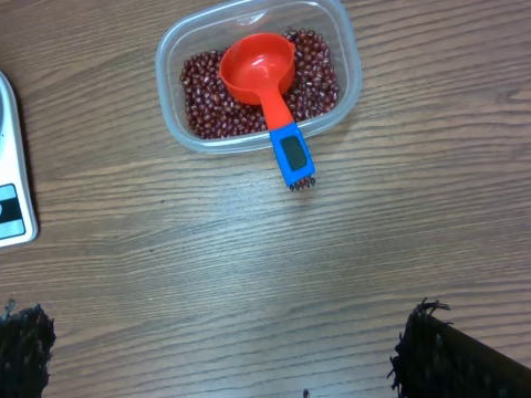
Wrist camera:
(1) I need to know whether the bowl near column 217, row 27 is less than 8 inches from the hand's fingertips.
Solution: nope
(2) Side offset from my fingertips to the blue handle near column 291, row 149?
Solution: right: 1.7 inches
(3) Left/right offset of the scoop near column 257, row 67 with respect to the end effector?
Solution: right: 0.9 inches
(4) camera image wise should i go up or down to be aiming at the scoop near column 257, row 67
Solution: up
